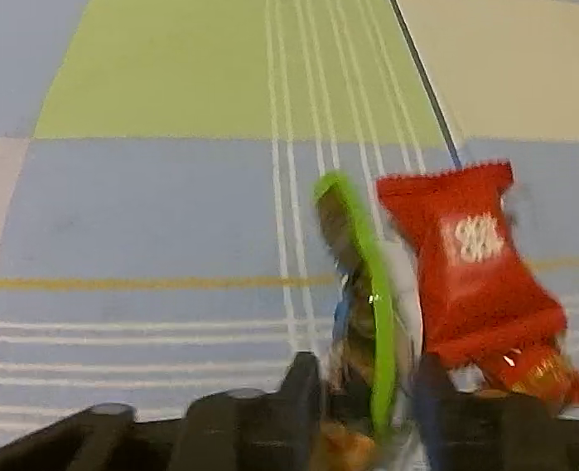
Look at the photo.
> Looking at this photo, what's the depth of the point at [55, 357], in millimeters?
178 mm.
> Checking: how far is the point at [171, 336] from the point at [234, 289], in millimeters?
26 mm.
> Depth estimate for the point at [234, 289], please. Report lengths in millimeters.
200 mm.
